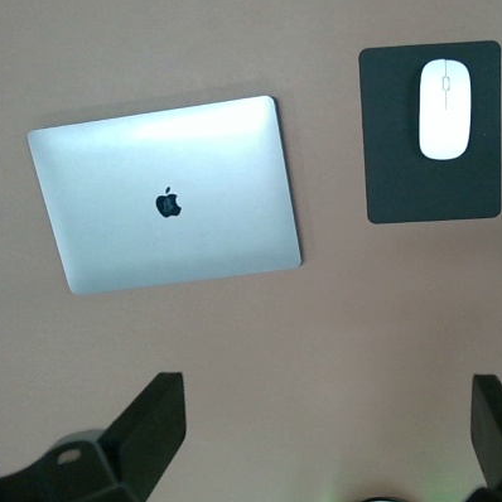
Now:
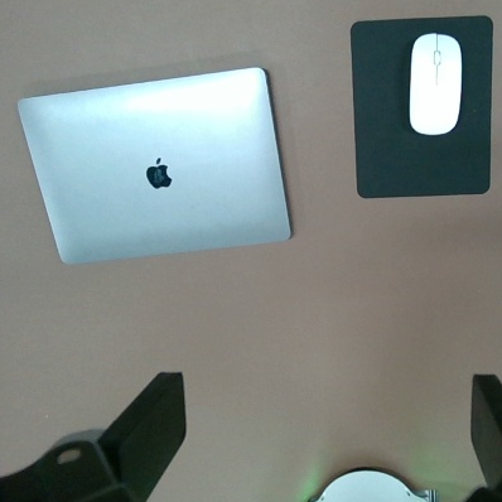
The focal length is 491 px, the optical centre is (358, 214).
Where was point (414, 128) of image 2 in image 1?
[424, 153]
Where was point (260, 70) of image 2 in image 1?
[269, 98]
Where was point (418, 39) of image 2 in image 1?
[426, 65]
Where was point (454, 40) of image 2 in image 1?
[463, 66]
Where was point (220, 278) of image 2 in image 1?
[230, 306]
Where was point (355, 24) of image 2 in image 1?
[363, 51]
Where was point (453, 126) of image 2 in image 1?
[463, 150]
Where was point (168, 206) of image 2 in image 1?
[177, 235]
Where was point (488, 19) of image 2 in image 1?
[496, 44]
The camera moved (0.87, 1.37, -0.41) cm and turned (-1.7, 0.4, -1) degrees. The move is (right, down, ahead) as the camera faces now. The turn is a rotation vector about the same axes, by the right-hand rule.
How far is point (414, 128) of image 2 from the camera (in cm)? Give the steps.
In image 1: (424, 153)
Lens distortion: small
With the camera's turn undone = (424, 153) rotated by (1.7, -0.4, 1) degrees = (422, 139)
Parallax in y = 139 - 128 = 11 px
Pixels from centre = 139 - 214 = -75 px
Depth = (focal length * move down - pixels from centre * move ahead) / parallax = (491 * 1.37 - (-75) * (-0.41)) / 11 = (672.67 - 30.75) / 11 = 641.92 / 11 = 58.4 cm
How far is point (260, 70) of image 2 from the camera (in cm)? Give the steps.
In image 1: (269, 98)
Lens distortion: small
With the camera's turn undone = (269, 98) rotated by (1.7, -0.4, 1) degrees = (267, 81)
Parallax in y = 81 - 70 = 11 px
Pixels from centre = 81 - 214 = -133 px
Depth = (focal length * move down - pixels from centre * move ahead) / parallax = (491 * 1.37 - (-133) * (-0.41)) / 11 = (672.67 - 54.53) / 11 = 618.14 / 11 = 56.2 cm
